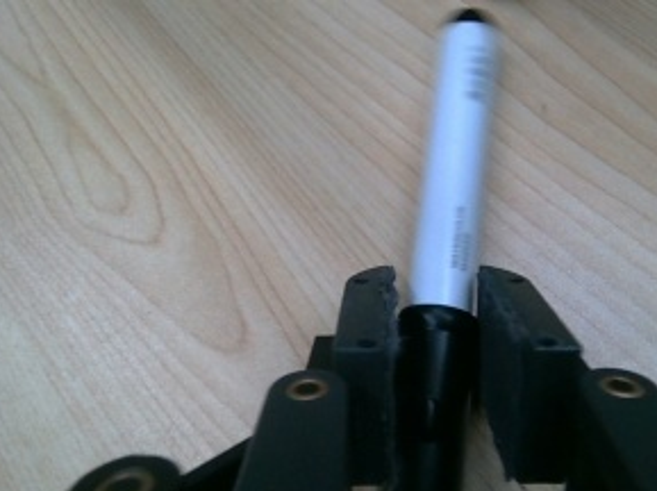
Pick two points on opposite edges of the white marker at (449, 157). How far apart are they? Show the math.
Actual span ≈ 1.5 cm
Edges: (425, 155), (484, 162)
Span in the image = sqrt((484 - 425)^2 + (162 - 155)^2) = 59 px
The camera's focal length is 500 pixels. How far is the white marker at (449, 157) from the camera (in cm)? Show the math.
Depth = focal length * actual span / span in the image = 500 * 1.5 / 59 = 12.7 cm
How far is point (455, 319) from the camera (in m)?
0.09
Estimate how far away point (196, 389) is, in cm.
11.0
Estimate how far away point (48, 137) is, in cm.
13.6
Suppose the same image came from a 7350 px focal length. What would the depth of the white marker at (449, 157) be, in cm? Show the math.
Depth = focal length * actual span / span in the image = 7350 * 1.5 / 59 = 186.9 cm
